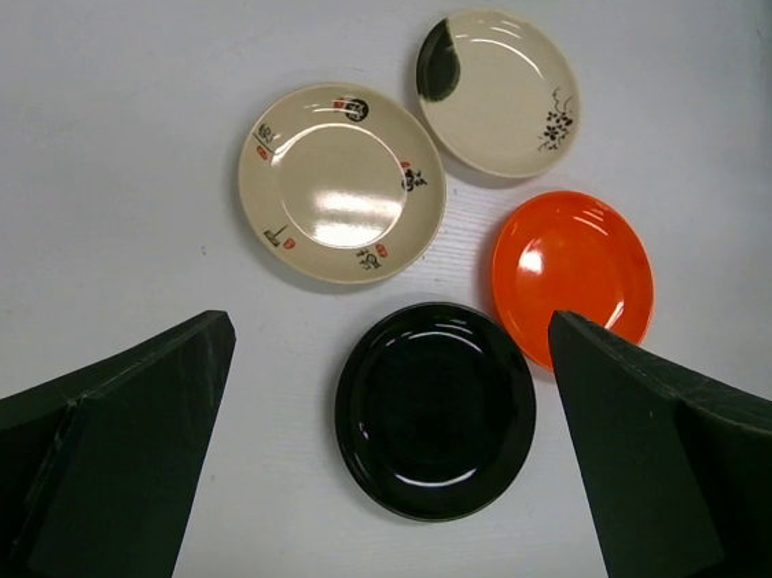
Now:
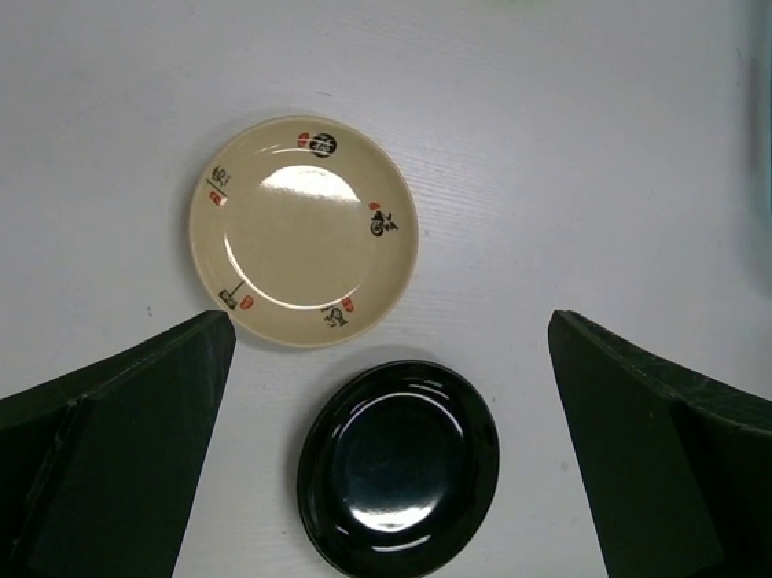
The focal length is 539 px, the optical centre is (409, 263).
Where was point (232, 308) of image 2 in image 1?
[276, 246]
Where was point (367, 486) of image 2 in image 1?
[402, 425]
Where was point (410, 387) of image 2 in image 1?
[442, 327]
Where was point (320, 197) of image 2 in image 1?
[354, 154]
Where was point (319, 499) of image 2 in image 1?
[355, 428]
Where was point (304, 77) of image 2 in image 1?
[339, 55]
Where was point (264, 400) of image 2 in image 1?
[304, 335]
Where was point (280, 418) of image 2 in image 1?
[319, 353]
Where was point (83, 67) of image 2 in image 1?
[154, 47]
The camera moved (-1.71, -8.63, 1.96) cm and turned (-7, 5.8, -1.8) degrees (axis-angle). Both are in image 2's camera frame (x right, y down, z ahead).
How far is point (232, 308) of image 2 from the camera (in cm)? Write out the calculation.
Same point in image 1: (276, 246)
Lens distortion: small
Corrected for the turn = (276, 246) rotated by (7, -5.8, 1.8) degrees = (216, 173)
Disparity in y = 173 - 308 = -135 px
Pixels from centre = 173 - 263 = -90 px
Depth = (focal length × move down - pixels from centre × move ahead) / disparity = (539 × (-8.63) - (-90) × 1.96) / (-135) = (-4651.57 - (-176.4)) / (-135) = -4475.17 / (-135) = 33.1 cm
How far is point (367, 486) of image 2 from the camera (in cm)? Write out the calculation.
Same point in image 1: (402, 425)
Lens distortion: small
Corrected for the turn = (402, 425) rotated by (7, -5.8, 1.8) degrees = (344, 355)
Disparity in y = 355 - 486 = -131 px
Pixels from centre = 355 - 263 = 92 px
Depth = (focal length × move down - pixels from centre × move ahead) / disparity = (539 × (-8.63) - 92 × 1.96) / (-131) = (-4651.57 - 180.32) / (-131) = -4831.89 / (-131) = 36.9 cm
